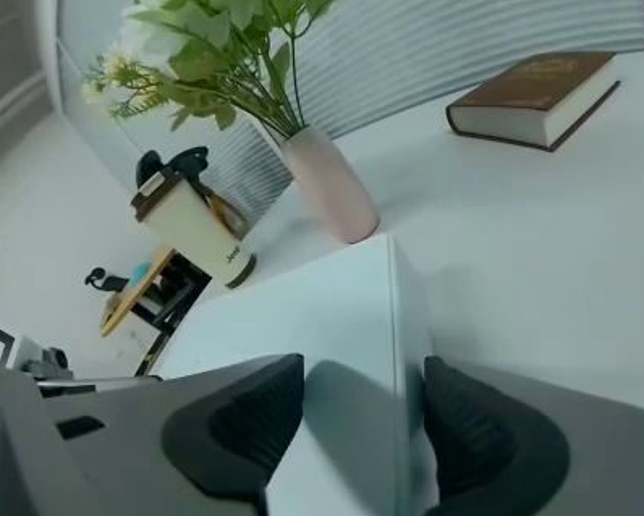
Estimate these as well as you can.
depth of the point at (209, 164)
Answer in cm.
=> The camera is 112.5 cm from the point at (209, 164).
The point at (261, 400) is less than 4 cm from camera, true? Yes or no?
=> No.
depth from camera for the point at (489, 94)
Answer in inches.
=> I'd say 8.7 in.
